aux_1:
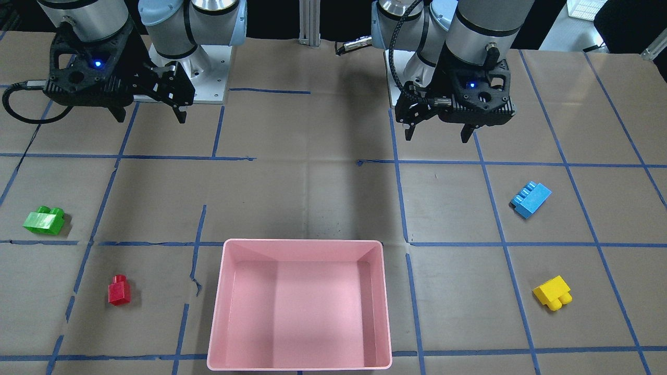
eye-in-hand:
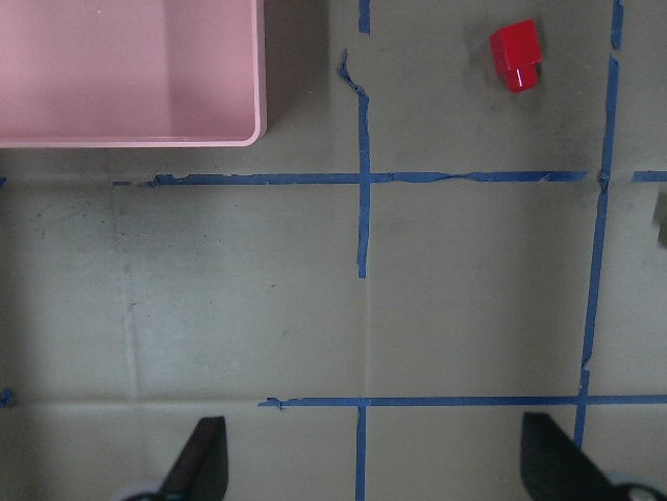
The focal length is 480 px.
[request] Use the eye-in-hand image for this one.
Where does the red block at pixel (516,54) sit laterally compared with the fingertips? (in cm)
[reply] Right 14.7 cm.
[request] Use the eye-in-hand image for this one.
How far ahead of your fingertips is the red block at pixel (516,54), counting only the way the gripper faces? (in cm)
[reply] Roughly 28.6 cm.
